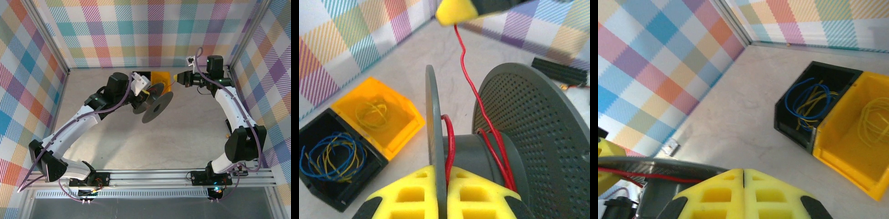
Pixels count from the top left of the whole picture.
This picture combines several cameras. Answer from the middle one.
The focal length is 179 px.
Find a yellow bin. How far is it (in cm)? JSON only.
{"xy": [408, 129], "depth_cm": 40.7}
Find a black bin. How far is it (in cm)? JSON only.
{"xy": [317, 125], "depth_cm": 38.8}
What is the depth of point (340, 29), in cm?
48.3
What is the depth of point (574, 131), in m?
0.088
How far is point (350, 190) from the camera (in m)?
0.337
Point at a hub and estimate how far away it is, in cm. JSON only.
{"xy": [469, 153], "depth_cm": 13.8}
